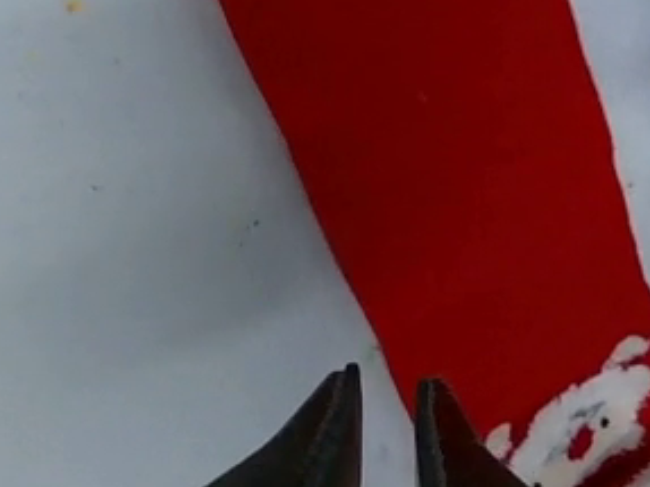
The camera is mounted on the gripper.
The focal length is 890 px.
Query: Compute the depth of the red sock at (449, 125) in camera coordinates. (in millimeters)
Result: 226
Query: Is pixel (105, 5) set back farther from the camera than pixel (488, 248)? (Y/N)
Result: N
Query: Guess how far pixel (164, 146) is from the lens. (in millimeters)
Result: 203
